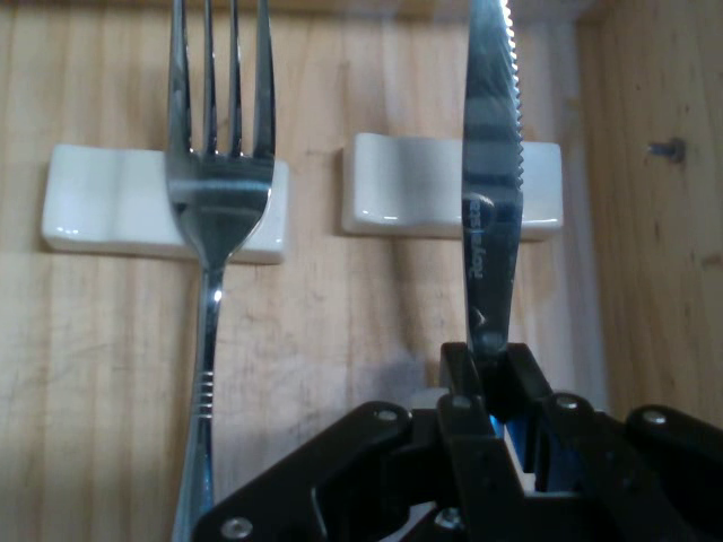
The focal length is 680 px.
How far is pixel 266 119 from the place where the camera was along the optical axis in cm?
21.8

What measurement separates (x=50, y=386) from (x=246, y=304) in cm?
6.6

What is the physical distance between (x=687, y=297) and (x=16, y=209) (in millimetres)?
214

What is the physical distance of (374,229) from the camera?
0.232m

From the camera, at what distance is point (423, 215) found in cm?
22.7

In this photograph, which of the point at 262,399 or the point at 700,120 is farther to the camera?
the point at 262,399

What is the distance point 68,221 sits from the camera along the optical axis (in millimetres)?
210

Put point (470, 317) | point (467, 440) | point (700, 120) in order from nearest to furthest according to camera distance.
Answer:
point (467, 440) → point (470, 317) → point (700, 120)

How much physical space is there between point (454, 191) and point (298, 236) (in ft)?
0.182

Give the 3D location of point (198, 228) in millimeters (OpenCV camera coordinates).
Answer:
(-51, -13, 211)

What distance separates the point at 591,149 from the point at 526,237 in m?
0.045

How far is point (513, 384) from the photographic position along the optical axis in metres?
0.162

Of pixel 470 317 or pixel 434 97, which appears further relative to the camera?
pixel 434 97

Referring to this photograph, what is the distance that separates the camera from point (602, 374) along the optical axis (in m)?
0.241

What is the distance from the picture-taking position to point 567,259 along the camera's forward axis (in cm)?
24.8

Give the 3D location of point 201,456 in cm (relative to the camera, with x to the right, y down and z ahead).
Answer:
(-4.9, 5.7, 20.8)

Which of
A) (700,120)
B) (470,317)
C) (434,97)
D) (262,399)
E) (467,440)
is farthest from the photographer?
(434,97)

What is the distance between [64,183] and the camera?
0.692ft

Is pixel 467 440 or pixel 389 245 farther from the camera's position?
pixel 389 245

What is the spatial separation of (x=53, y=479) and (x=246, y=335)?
7.2 centimetres

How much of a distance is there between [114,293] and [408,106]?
12.1 centimetres

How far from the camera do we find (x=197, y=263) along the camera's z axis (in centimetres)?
22.9

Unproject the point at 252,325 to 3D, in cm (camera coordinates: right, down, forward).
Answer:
(-3.7, 1.9, 22.8)
